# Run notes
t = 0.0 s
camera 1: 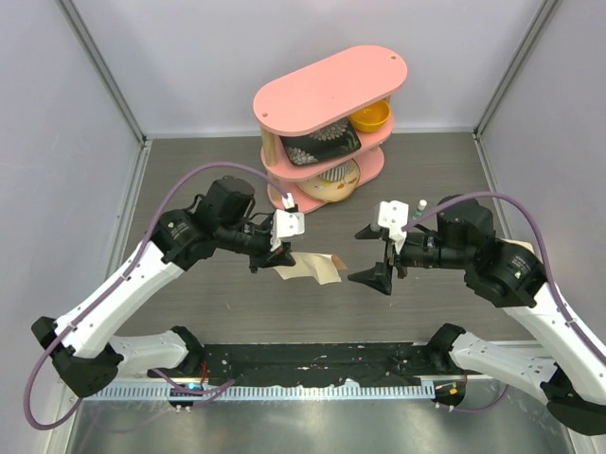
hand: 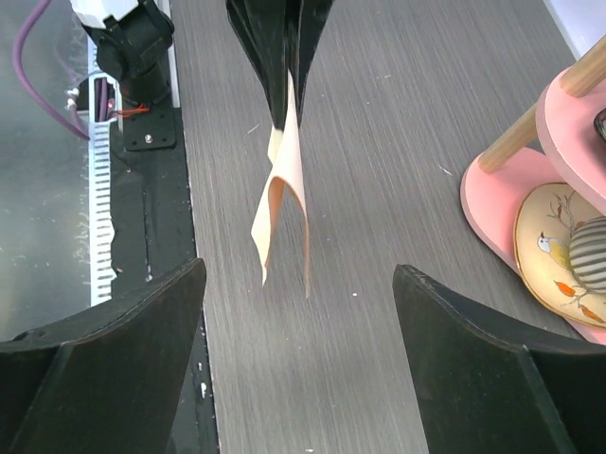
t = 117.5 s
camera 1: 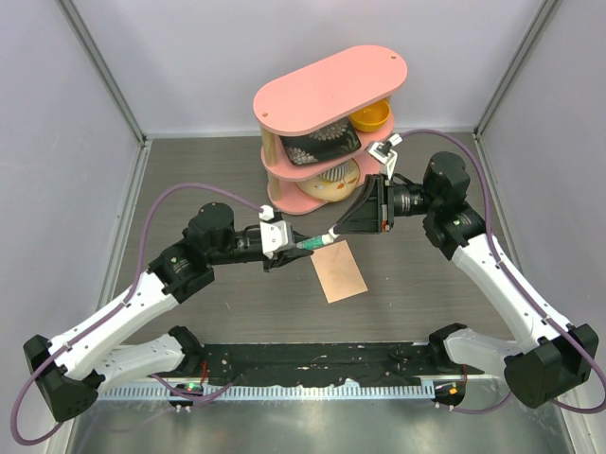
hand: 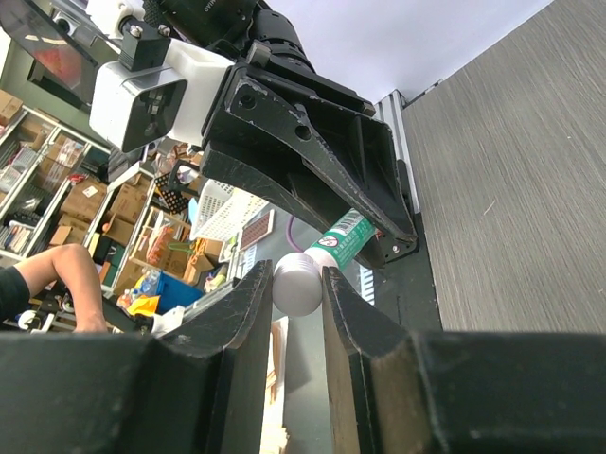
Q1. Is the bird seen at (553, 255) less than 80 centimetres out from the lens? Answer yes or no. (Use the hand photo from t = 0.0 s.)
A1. yes

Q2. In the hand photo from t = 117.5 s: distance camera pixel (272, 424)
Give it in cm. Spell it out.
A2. sixty-one centimetres

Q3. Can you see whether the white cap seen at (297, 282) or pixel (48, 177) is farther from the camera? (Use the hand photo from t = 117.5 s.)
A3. pixel (48, 177)

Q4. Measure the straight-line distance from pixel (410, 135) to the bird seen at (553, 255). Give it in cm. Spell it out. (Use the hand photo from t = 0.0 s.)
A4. twenty-six centimetres

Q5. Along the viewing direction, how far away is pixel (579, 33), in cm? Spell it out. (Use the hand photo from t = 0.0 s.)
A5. sixty-eight centimetres

